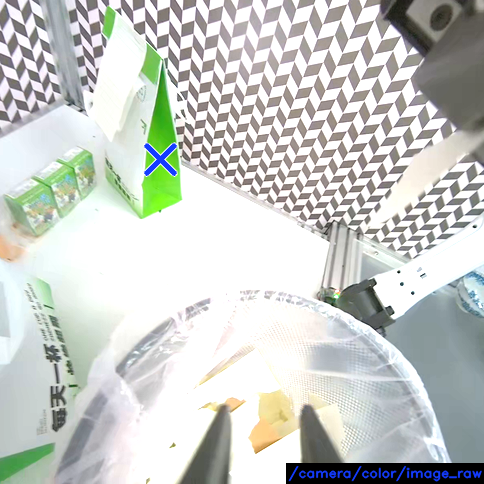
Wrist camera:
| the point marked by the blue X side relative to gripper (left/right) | left |
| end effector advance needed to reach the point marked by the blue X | 16.4 in |
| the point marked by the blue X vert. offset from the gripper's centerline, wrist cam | up 0.9 in |
